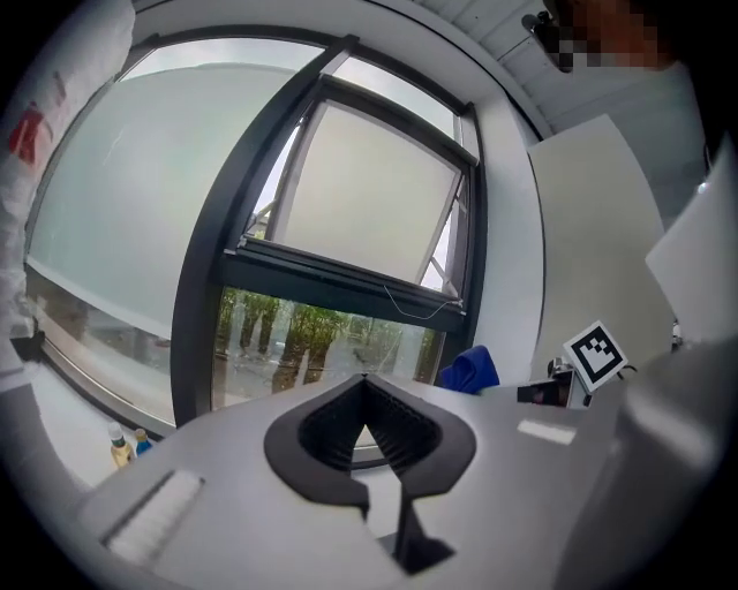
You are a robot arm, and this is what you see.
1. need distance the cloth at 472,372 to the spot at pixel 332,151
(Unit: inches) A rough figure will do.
Close to 29 inches.
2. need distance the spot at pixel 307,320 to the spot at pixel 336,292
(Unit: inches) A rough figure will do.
Close to 7 inches.
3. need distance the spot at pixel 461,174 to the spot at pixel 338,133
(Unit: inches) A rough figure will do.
Close to 24 inches.
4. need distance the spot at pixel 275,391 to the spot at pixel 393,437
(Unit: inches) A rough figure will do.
Close to 26 inches.
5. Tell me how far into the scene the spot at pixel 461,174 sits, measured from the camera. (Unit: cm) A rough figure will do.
Looks like 72 centimetres.
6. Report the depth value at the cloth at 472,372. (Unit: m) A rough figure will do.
Around 0.19 metres.
